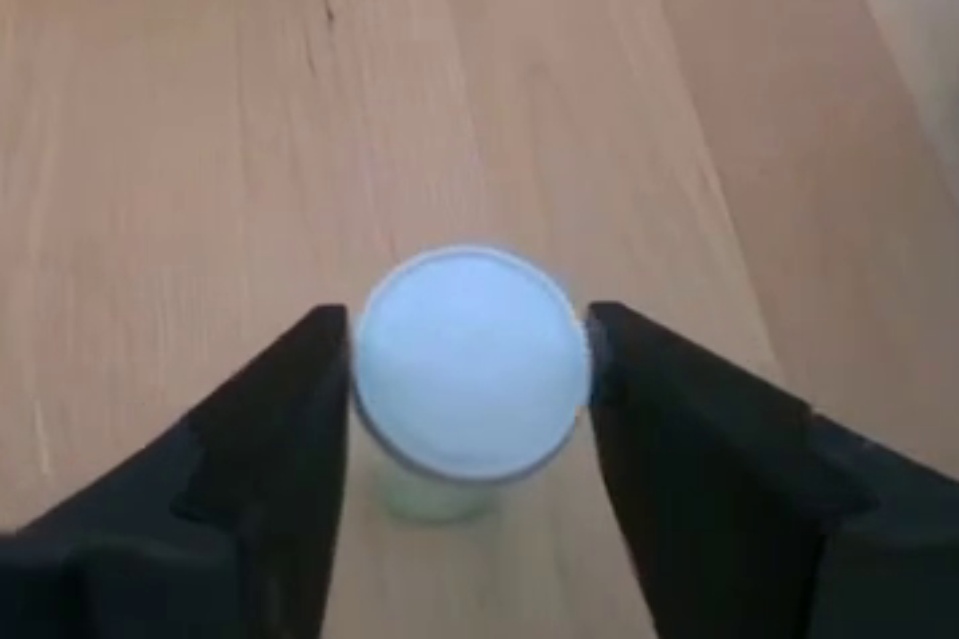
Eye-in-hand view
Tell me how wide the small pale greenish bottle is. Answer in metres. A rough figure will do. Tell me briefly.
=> 0.03 m or so.
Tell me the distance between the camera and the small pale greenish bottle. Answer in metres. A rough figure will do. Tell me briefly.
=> Estimated at 0.09 m.
